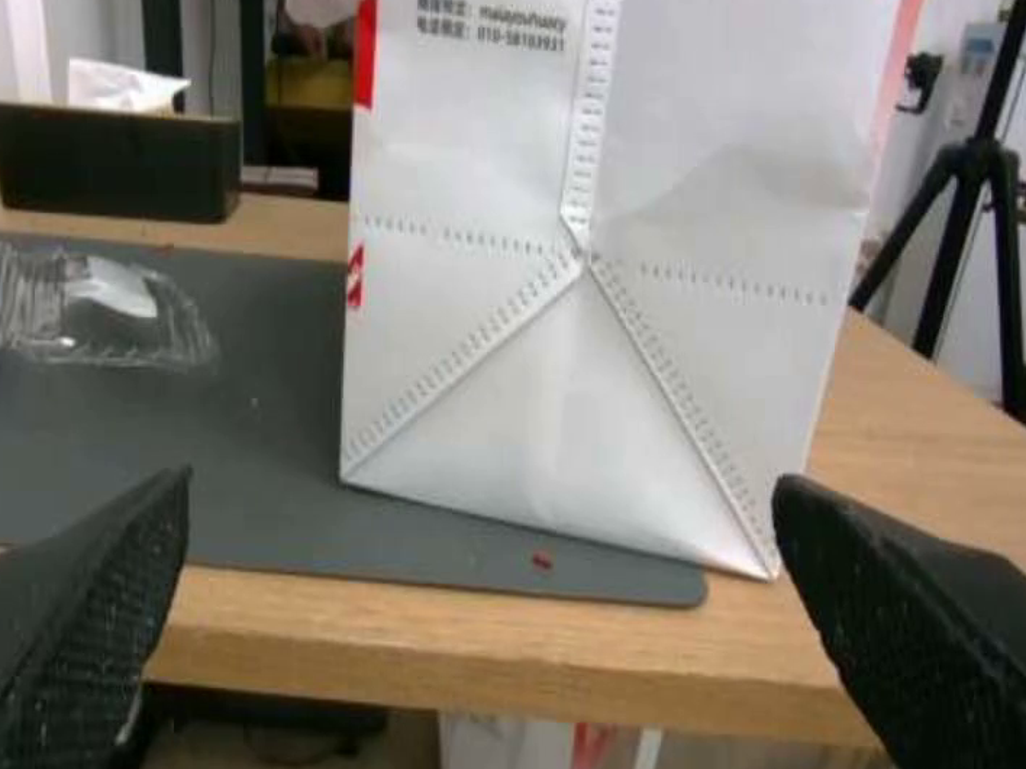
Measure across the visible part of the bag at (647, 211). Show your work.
True size ≈ 19.9 cm
Edges: (353, 148), (855, 257)
Size in the image = sqrt((855 - 353)^2 + (257 - 148)^2) = 514 px
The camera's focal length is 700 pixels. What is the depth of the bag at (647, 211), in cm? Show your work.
Depth = focal length * true size / size in the image = 700 * 19.9 / 514 = 27.1 cm
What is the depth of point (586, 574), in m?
0.313
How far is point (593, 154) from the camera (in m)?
0.277
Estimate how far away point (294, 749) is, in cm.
124.6
